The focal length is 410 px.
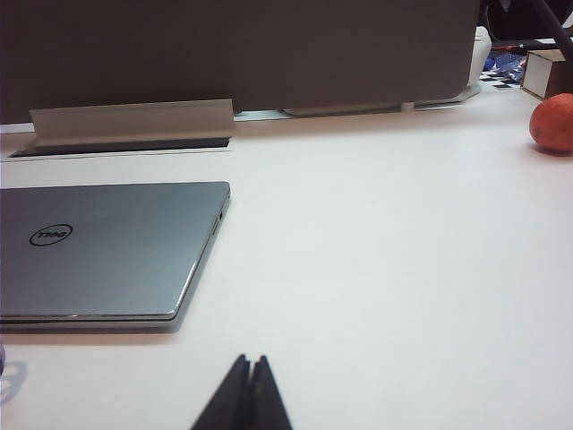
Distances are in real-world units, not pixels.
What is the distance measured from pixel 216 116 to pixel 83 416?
56.0 centimetres

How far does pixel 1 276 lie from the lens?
14.11 inches

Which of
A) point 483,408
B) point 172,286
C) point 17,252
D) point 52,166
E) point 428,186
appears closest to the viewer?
point 483,408

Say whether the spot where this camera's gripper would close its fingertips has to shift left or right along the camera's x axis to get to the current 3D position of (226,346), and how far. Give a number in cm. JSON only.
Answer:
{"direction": "left", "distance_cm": 3.9}

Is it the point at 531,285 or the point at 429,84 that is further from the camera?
the point at 429,84

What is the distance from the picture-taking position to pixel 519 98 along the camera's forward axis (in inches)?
30.69

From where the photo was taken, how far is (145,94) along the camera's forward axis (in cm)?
74.4

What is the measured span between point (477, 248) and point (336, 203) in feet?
0.52

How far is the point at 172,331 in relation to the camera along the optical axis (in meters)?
0.32

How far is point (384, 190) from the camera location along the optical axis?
1.626 ft

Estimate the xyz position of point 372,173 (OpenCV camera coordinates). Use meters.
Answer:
(0.106, -0.053, 0.539)

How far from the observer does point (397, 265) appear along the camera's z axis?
1.204ft

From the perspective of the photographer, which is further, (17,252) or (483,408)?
(17,252)

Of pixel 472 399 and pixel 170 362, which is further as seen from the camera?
pixel 170 362

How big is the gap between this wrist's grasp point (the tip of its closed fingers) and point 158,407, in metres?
0.20

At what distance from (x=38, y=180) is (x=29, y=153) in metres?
0.14

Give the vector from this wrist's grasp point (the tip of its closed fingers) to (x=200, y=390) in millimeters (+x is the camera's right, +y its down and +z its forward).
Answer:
(-51, 78, 172)

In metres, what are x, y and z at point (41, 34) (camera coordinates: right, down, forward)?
(-0.424, -0.303, 0.690)

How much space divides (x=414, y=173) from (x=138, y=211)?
0.34m

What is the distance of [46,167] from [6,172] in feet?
0.19

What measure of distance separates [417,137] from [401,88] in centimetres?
13.3

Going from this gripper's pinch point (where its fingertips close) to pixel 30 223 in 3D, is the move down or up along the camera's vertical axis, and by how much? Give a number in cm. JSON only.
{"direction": "up", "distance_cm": 2.7}

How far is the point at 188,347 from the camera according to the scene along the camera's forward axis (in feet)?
0.98

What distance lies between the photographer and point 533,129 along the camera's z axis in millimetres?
563

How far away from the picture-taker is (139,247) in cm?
38.4

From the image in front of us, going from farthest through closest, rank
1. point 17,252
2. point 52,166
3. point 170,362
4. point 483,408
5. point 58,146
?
point 58,146 → point 52,166 → point 17,252 → point 170,362 → point 483,408

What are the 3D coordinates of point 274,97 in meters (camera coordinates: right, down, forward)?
(-0.031, -0.211, 0.740)
